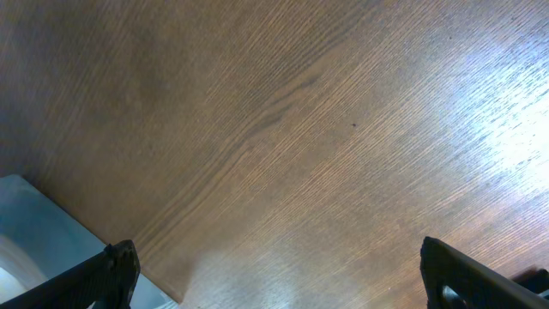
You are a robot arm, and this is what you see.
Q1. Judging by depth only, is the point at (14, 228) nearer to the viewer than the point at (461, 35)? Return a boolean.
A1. false

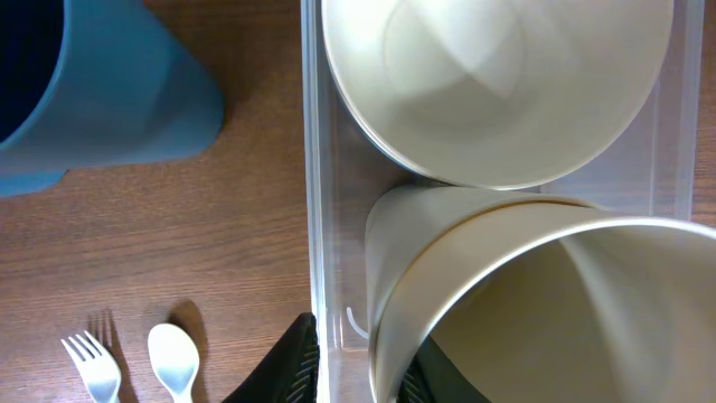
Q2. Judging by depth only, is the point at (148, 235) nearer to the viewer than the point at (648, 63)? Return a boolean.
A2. false

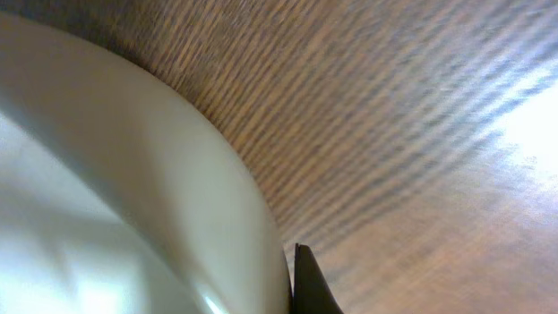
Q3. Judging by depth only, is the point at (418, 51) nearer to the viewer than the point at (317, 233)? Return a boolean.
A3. true

